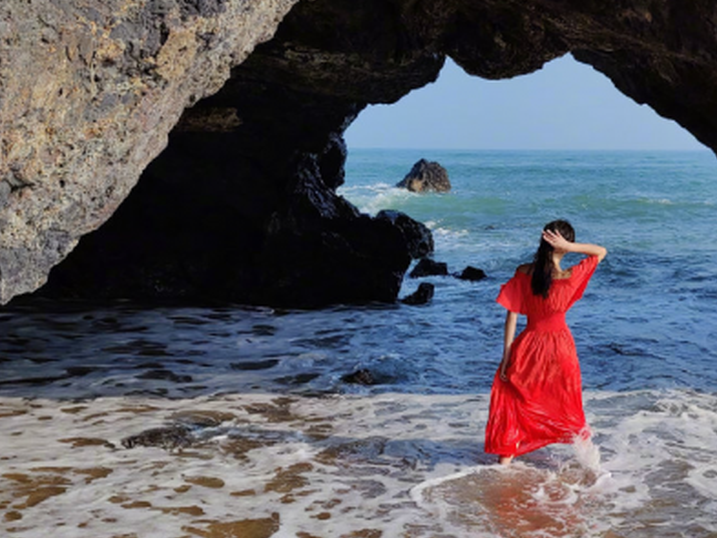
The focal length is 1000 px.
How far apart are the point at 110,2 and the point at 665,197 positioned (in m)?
33.0

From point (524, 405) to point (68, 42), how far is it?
10.9 feet

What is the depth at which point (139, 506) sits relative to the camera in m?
5.33

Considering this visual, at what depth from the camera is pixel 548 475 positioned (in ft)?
19.1

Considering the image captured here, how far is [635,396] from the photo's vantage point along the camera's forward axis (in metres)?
7.75

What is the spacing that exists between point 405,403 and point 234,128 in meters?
4.91

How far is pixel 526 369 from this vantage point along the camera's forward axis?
6.02 metres

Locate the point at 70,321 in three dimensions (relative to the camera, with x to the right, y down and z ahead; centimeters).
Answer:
(-298, 55, 1100)

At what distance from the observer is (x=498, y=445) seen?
6.01 metres

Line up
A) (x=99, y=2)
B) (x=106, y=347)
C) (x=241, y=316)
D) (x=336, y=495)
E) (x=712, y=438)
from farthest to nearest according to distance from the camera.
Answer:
(x=241, y=316)
(x=106, y=347)
(x=712, y=438)
(x=336, y=495)
(x=99, y=2)

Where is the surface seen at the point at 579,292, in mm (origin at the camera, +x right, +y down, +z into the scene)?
(1404, 152, 6210)

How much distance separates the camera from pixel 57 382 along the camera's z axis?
8.26 metres

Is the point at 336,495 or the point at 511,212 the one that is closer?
the point at 336,495

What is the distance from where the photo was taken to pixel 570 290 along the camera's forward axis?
20.1ft

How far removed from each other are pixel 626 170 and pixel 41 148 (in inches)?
2021

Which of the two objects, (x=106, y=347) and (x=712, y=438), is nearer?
(x=712, y=438)

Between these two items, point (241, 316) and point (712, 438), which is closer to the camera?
point (712, 438)

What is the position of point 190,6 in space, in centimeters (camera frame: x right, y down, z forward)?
(-72, -115, 448)

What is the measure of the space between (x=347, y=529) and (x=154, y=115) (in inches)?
86.1

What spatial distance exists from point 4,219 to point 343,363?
199 inches

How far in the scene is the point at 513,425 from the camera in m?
6.00

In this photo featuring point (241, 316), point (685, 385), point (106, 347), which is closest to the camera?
point (685, 385)

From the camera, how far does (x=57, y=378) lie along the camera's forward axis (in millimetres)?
8390
